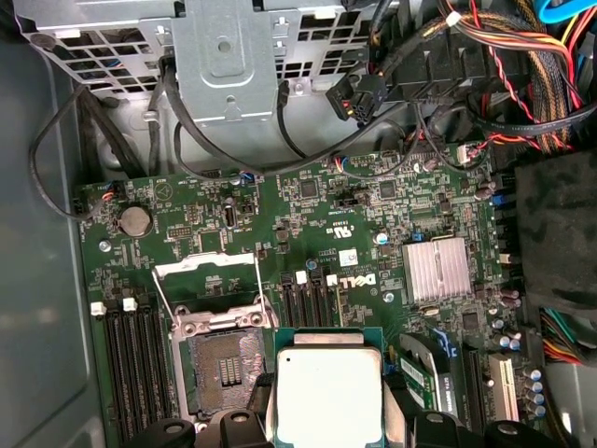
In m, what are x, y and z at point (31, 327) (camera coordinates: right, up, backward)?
(-0.143, -0.052, -0.196)

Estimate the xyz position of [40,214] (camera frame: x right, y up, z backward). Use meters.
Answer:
(-0.152, 0.009, -0.217)

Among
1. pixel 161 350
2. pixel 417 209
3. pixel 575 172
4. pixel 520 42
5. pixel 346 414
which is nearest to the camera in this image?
pixel 346 414

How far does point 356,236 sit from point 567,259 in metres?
0.130

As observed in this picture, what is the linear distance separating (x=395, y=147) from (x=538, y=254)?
125 millimetres

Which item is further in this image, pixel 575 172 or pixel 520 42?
pixel 575 172

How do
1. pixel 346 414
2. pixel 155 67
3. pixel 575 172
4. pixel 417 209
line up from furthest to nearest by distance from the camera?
pixel 417 209 → pixel 155 67 → pixel 575 172 → pixel 346 414

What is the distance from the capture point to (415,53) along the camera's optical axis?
199 mm

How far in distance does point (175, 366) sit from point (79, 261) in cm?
9.8

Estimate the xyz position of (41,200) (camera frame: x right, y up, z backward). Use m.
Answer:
(-0.153, 0.018, -0.219)

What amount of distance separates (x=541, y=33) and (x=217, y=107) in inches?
6.71

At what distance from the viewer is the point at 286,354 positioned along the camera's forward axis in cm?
14.5

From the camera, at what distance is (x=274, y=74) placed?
0.609ft

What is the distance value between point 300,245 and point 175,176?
101 mm

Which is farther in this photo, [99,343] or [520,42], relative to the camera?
[99,343]

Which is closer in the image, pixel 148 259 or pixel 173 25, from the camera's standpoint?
pixel 173 25

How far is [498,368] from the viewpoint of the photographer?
27.0 centimetres

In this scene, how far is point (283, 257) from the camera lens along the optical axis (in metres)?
0.267

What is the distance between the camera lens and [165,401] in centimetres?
25.5

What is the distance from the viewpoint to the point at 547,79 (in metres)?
0.196

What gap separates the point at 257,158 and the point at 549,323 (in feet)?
0.784

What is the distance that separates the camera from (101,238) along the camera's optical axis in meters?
0.255

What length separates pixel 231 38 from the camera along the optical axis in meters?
0.183
